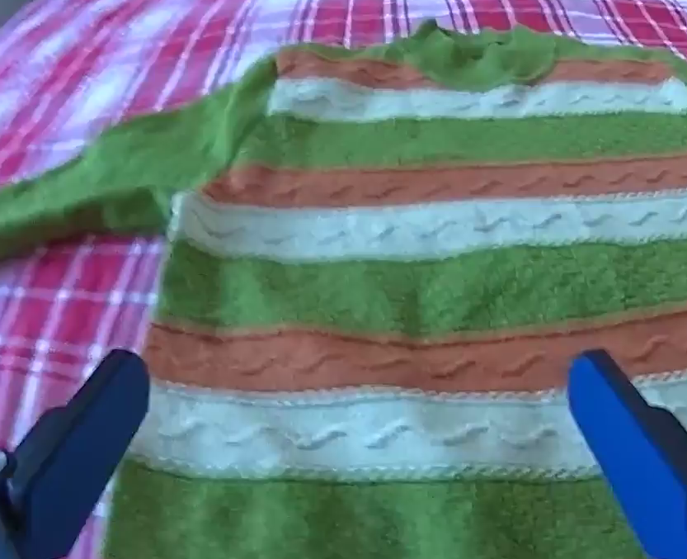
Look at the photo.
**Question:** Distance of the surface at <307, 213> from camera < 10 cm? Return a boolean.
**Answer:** false

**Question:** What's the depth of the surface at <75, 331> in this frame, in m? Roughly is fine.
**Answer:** Somewhere near 0.23 m.

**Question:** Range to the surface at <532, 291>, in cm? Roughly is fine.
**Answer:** That's 22 cm.

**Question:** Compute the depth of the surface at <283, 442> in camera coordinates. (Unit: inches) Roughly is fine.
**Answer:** That's 7 in.

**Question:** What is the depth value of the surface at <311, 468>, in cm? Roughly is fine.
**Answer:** 18 cm.

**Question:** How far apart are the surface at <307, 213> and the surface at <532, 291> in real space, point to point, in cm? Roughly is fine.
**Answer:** I'd say 12 cm.

